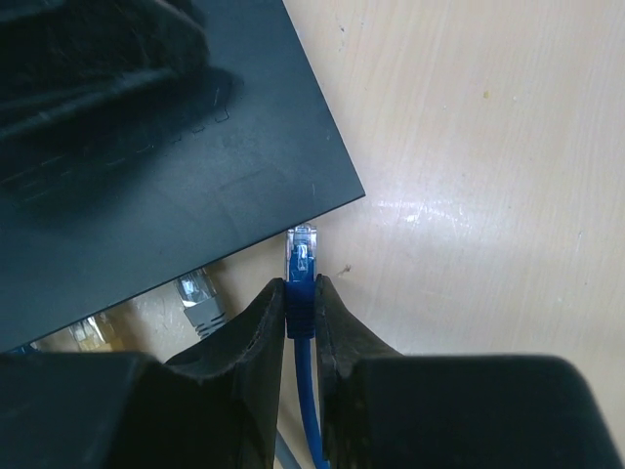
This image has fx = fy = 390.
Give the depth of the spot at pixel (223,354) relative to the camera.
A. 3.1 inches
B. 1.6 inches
A. 3.1 inches
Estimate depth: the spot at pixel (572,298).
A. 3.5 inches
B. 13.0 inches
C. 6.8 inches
C. 6.8 inches
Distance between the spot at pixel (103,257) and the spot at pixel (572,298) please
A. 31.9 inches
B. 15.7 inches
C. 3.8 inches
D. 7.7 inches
D. 7.7 inches
